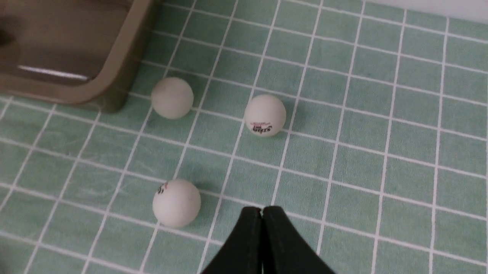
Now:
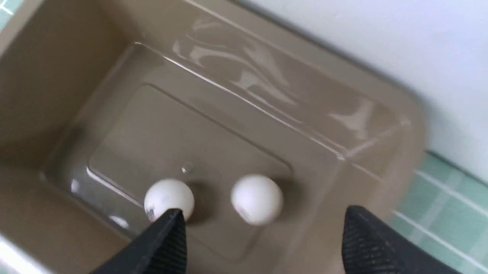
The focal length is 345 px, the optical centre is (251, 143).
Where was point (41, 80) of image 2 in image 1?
out of view
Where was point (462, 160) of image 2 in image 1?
out of view
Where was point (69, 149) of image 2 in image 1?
out of view
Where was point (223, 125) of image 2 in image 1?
out of view
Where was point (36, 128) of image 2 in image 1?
out of view
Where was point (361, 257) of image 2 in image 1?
on the gripper
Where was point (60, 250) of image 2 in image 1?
out of view
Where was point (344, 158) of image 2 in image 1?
out of view
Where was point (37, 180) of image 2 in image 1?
out of view
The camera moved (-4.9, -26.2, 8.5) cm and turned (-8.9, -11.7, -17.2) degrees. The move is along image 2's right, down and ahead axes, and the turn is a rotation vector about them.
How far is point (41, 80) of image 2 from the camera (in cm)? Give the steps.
In image 1: out of view, so can't triangulate
Depth by eye ≈ 27.1 cm
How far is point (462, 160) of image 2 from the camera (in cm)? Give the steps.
In image 1: out of view, so can't triangulate
Depth by eye ≈ 28.5 cm
